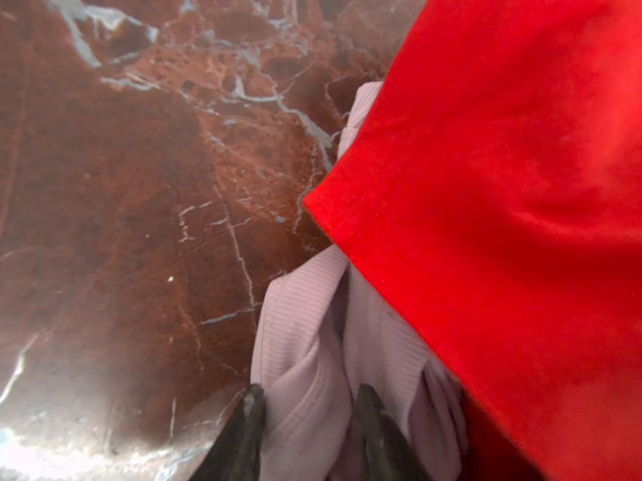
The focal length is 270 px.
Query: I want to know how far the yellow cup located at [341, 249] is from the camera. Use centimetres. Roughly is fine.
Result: Not in frame.
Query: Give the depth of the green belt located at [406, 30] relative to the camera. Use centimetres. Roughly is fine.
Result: Green belt not found.
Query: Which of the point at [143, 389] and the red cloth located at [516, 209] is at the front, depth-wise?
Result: red cloth located at [516, 209]
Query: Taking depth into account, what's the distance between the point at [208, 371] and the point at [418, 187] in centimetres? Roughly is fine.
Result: 9
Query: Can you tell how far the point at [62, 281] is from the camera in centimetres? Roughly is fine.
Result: 8
